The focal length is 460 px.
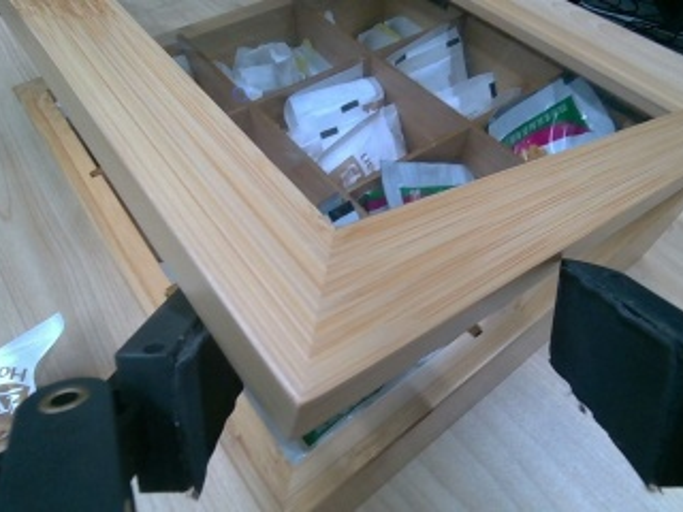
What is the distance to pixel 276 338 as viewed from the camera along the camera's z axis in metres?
0.070

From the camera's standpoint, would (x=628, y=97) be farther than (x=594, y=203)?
Yes

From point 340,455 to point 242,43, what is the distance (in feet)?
0.747

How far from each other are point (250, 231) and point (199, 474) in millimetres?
41

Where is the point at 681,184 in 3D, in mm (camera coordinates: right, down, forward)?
(119, -25, 156)

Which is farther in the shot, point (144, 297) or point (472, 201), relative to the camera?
point (144, 297)

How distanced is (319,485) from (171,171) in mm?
85

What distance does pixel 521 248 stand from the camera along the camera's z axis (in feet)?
0.306

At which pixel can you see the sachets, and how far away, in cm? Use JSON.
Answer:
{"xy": [357, 122], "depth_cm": 22.1}

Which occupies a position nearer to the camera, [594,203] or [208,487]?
[594,203]

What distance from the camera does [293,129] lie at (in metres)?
0.217

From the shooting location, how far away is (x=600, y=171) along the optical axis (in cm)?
13.6

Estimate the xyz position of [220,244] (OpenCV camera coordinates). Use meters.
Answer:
(-0.021, -0.002, 0.081)

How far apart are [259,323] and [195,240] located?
20 millimetres

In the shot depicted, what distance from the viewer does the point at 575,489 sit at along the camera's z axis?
183 millimetres

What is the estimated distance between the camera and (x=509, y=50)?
24.5 cm

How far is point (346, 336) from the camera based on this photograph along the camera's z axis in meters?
0.072

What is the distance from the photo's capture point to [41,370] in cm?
21.6
